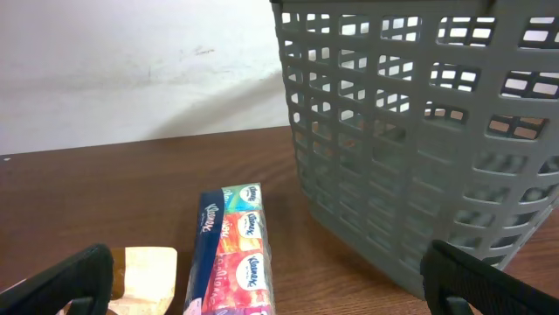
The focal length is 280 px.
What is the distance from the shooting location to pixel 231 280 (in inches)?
8.97

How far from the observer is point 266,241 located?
0.948 feet

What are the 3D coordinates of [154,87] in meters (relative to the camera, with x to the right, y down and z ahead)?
(-0.249, -0.138, 0.556)

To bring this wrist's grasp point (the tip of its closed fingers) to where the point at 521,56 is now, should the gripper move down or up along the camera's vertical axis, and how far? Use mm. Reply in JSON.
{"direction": "up", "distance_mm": 77}

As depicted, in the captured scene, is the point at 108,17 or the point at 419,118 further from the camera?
the point at 108,17

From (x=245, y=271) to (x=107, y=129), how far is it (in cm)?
50.0

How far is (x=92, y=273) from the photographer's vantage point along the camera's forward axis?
0.073m

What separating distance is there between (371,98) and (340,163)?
0.263ft

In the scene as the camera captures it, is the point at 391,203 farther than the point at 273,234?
No

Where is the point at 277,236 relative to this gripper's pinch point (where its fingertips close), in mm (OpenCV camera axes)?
(-3, 61, 248)

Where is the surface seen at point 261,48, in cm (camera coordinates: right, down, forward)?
(-3.7, -21.3, 55.2)

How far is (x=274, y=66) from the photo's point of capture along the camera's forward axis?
0.572 m

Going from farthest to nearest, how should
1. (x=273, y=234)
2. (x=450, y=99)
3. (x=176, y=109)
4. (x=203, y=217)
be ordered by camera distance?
(x=176, y=109)
(x=273, y=234)
(x=203, y=217)
(x=450, y=99)

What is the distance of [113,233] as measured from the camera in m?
0.360

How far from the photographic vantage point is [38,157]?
55.8 centimetres

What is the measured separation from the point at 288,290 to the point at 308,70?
0.683 feet

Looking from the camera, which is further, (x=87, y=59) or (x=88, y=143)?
(x=88, y=143)

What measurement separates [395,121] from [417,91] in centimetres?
2.6

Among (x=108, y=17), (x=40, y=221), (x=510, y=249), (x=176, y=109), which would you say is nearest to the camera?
(x=510, y=249)

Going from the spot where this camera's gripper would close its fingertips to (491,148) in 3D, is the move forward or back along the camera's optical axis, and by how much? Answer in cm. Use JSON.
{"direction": "forward", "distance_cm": 5.2}

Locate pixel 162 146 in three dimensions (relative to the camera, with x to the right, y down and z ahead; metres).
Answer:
(-0.239, -0.024, 0.572)

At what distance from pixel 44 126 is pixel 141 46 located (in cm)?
26.0

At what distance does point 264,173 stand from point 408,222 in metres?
0.276

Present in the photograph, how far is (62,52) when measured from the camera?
1.659ft

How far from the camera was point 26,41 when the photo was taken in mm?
491

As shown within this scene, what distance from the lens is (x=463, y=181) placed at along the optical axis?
6.62 inches

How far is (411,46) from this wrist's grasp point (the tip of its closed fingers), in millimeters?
131
